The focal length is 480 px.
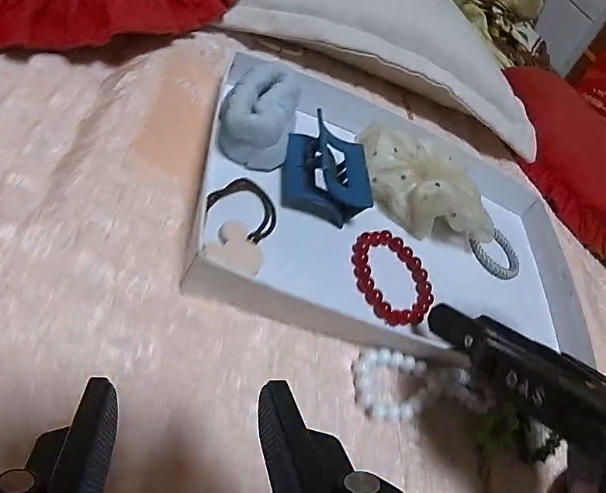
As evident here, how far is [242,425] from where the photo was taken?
20.6 cm

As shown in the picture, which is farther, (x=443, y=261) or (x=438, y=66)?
(x=438, y=66)

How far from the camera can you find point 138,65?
0.314 m

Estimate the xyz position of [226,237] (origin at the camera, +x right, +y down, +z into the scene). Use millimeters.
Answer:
(-42, -5, 263)

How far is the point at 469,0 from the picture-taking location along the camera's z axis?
981mm

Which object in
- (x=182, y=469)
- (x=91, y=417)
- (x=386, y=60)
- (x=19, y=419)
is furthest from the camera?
(x=386, y=60)

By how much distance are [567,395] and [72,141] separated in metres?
0.290

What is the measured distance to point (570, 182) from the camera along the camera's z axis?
54.9 centimetres

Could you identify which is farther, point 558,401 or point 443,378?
point 443,378

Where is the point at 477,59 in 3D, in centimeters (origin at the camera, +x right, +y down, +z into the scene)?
(19.9, -20.0, 47.1)

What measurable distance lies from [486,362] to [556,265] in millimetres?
265

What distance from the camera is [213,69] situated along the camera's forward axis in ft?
1.160

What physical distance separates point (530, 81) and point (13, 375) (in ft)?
2.405

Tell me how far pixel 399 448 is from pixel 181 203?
18.2 centimetres

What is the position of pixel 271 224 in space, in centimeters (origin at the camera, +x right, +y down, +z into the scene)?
(-1.9, -1.3, 28.6)

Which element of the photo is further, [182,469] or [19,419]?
[182,469]

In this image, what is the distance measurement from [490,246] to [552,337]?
99 mm

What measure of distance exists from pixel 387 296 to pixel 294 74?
0.182 m

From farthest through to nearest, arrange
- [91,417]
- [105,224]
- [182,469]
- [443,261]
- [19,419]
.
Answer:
[443,261] → [105,224] → [182,469] → [19,419] → [91,417]

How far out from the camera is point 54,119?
10.30 inches

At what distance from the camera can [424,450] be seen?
24.7cm

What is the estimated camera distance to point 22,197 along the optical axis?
0.218 metres

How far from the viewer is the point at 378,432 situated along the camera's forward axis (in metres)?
0.239
